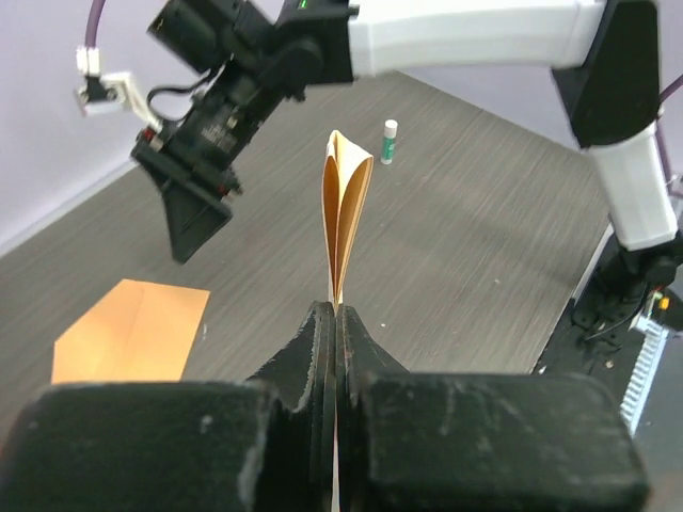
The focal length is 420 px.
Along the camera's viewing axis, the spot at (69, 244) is 24.8 in out.
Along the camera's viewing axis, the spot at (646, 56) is 11.6 in out.
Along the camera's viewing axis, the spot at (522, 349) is 21.8 in out.
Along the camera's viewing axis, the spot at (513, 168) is 29.3 in out.
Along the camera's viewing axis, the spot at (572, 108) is 13.4 in out.
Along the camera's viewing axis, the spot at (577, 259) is 25.0 in out.
